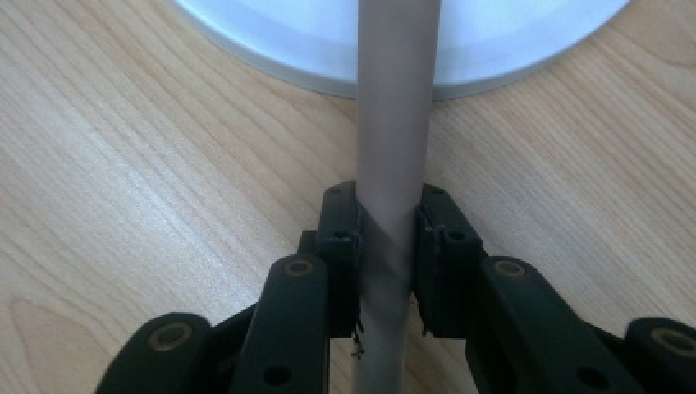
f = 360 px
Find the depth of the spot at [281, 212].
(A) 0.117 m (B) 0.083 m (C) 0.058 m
A
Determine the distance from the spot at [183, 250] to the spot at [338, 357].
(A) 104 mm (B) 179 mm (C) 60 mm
C
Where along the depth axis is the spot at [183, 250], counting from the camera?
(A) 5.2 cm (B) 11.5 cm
B
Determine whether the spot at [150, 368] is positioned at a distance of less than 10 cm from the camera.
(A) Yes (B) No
A
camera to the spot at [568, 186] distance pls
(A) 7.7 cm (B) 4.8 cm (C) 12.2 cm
C
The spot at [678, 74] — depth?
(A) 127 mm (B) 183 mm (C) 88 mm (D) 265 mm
A
